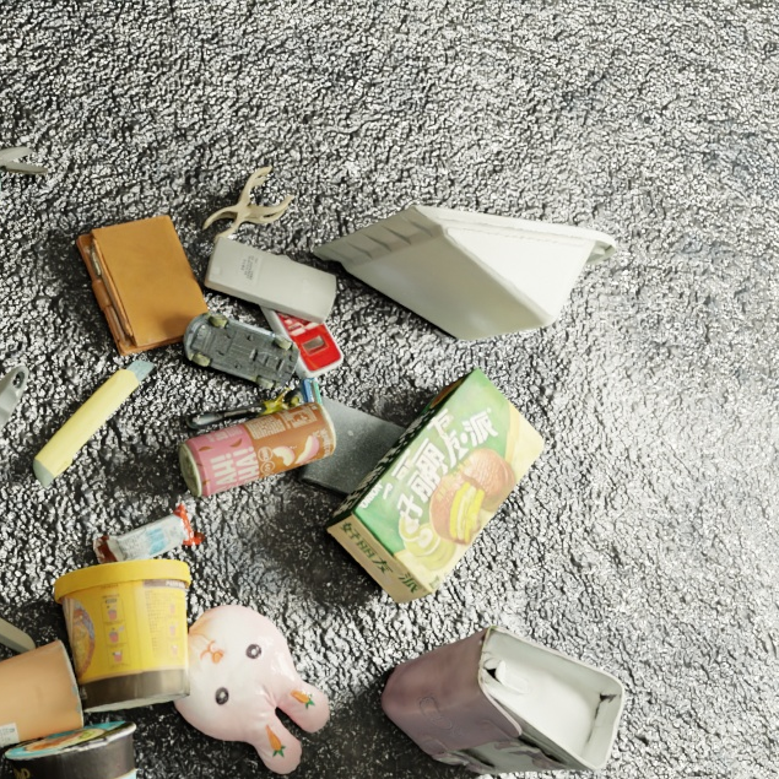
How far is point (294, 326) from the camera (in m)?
1.173
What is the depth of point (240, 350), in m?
1.115
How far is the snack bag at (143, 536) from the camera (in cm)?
105.6
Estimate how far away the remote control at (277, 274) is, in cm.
116.3
